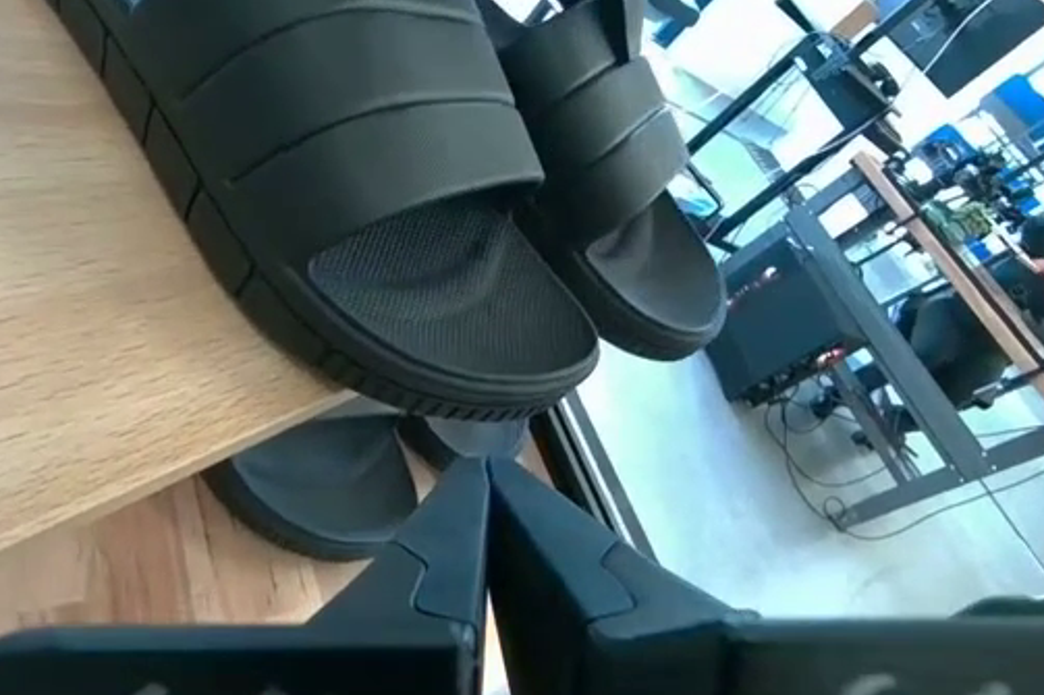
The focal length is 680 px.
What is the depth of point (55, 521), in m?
0.120
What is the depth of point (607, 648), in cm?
5.5
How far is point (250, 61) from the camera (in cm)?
14.7
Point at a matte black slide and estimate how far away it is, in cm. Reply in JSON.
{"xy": [316, 106], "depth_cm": 14.6}
